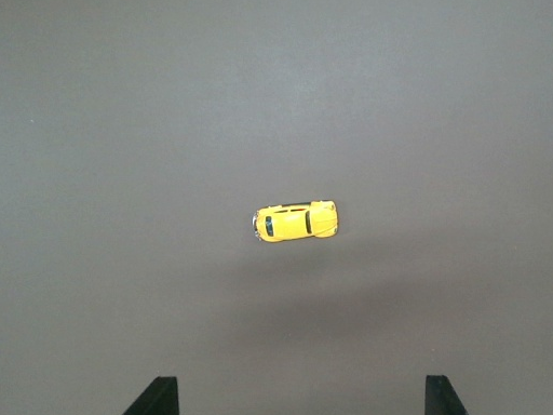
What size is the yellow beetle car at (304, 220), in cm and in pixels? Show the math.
Real size ≈ 10.7 cm
Endpoints: (253, 226), (337, 217)
Size in pixels = sqrt((337 - 253)^2 + (226 - 217)^2) = 84 px
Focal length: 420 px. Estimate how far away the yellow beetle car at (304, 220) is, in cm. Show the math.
Distance = focal length * real size / size in pixels = 420 * 10.7 / 84 = 53.5 cm
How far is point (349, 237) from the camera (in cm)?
56.1
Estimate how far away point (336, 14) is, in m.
0.512
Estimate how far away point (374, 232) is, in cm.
56.1
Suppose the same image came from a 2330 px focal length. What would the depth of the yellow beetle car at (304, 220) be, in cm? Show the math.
Distance = focal length * real size / size in pixels = 2330 * 10.7 / 84 = 296.8 cm
